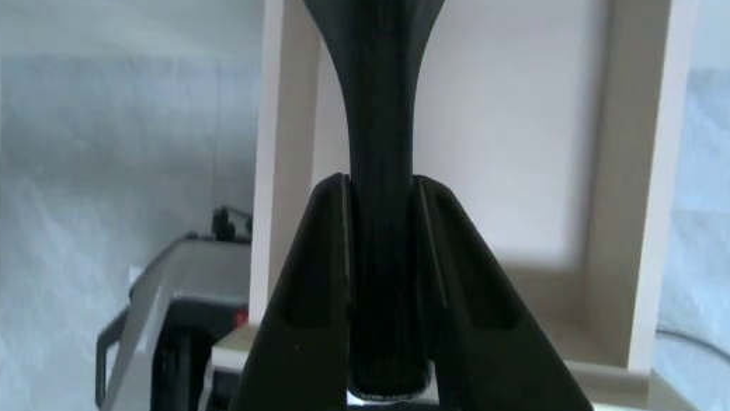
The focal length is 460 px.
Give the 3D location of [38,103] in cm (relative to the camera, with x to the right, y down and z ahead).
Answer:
(-75.6, -23.8, 102.8)

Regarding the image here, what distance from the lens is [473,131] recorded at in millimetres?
531

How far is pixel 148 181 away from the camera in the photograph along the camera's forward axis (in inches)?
39.68

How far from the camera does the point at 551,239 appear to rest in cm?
52.9

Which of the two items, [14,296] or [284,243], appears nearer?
[284,243]

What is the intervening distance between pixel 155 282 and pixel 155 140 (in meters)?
0.383

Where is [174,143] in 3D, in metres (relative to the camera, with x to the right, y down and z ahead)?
(-0.415, -0.135, 0.986)

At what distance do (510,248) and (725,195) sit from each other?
1.710 feet

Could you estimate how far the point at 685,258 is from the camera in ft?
2.768

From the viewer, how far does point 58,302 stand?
42.91 inches

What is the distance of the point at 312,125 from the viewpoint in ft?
1.724

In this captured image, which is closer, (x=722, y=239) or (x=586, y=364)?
(x=586, y=364)

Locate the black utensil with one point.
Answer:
[375,118]

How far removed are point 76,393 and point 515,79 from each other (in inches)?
48.62

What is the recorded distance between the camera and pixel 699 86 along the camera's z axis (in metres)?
0.785

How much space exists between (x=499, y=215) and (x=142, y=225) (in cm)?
81.8

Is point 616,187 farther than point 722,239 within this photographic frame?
No

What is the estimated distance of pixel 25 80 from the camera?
1.019 metres
